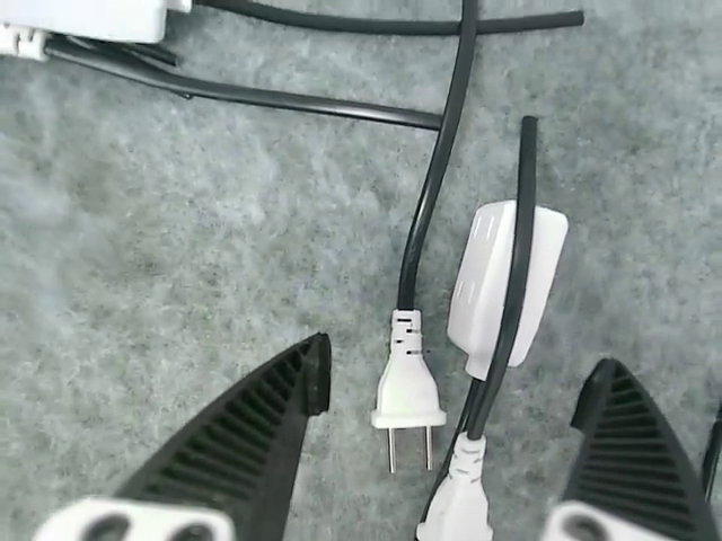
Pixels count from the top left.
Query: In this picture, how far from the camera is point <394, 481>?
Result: 17.4 centimeters
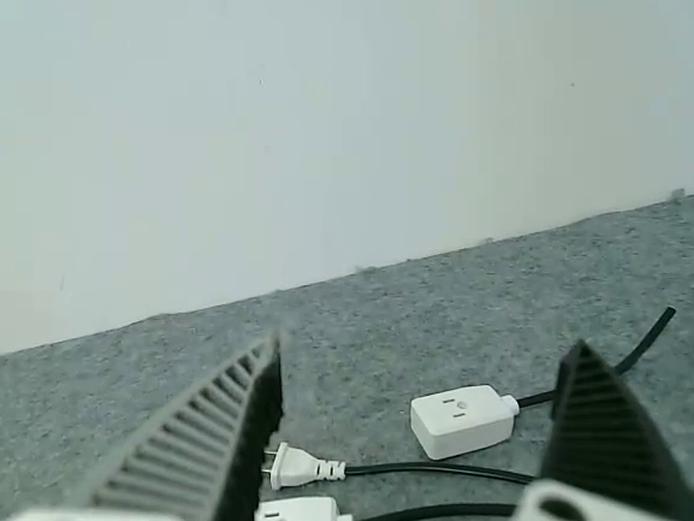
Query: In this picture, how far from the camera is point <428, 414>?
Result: 29.4 centimeters
